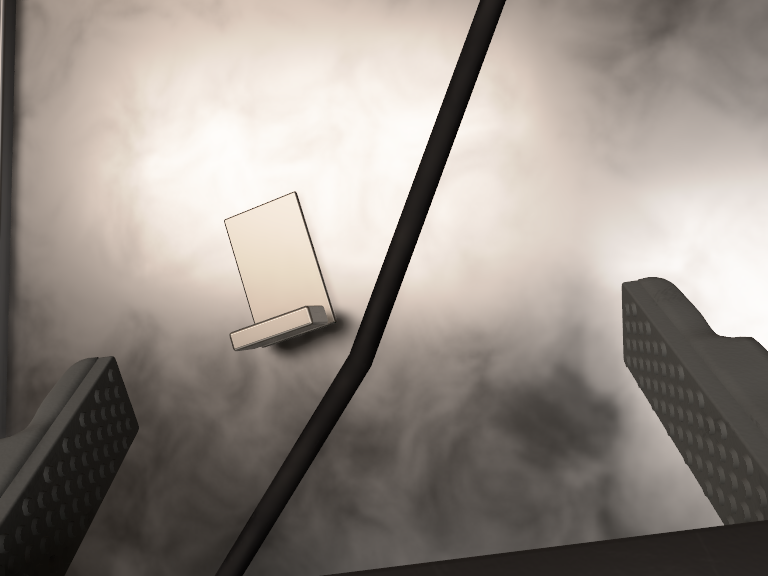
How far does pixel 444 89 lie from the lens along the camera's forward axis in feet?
1.452

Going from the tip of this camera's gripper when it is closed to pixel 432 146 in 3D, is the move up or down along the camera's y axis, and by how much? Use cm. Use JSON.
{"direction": "up", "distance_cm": 9.9}

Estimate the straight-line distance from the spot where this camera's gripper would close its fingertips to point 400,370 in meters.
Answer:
0.286

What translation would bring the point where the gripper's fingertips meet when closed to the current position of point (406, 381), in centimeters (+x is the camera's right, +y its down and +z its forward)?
(1.7, 4.1, 28.2)

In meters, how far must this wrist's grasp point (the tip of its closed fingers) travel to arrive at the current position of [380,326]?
0.283

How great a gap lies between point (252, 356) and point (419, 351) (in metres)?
0.111

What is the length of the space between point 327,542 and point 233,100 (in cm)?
29.0

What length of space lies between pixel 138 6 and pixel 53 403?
432 millimetres

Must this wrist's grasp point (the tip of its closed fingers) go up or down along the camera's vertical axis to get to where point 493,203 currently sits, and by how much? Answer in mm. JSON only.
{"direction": "up", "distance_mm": 65}

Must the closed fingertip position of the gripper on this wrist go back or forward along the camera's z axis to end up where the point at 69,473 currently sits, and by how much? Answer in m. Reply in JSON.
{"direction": "back", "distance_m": 0.028}

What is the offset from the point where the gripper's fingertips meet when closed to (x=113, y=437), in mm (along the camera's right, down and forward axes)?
(-54, 16, -8)

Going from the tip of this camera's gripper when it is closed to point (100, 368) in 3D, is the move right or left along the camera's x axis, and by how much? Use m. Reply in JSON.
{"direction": "left", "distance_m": 0.058}

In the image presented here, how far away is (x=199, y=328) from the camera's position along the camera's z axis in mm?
487

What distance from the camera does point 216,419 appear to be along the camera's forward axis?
1.583 feet

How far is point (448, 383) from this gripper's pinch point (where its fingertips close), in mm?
281

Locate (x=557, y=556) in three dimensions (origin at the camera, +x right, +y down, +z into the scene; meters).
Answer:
(0.017, 0.027, 0.073)

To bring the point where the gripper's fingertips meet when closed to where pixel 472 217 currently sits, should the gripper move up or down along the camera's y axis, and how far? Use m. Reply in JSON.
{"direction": "up", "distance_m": 0.057}

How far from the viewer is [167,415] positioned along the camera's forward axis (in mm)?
493

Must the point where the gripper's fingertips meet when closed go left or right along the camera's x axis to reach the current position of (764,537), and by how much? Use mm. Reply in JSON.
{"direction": "right", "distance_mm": 40}

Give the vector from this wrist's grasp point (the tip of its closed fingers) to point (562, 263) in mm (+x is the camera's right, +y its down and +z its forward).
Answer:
(105, -30, 257)
